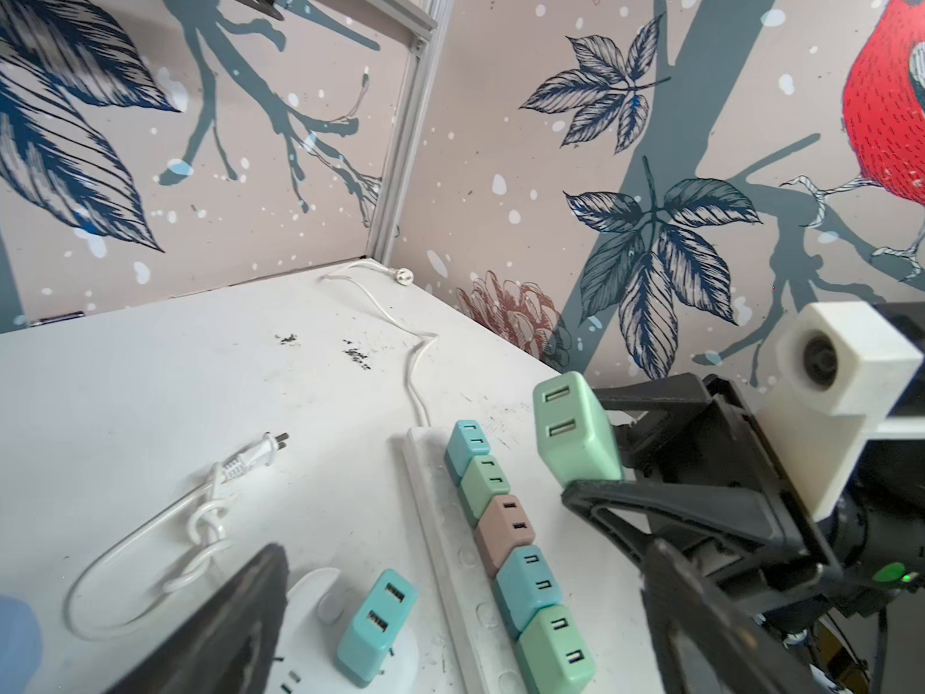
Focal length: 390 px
Question: Horizontally, is the long white power strip located at [438, 539] to the left or right of the gripper in the frame?
Answer: left

Question: To widen the gripper's gap from the teal charger located at [379, 618], is a move to the left or to the right needed?
Answer: right

Question: down or up in the image to keep the gripper away from the teal charger located at [379, 618]?
Answer: up

Question: If the teal charger located at [379, 618] were pushed to the long white power strip located at [438, 539], would it move closer to the viewer or farther from the viewer?
Answer: farther

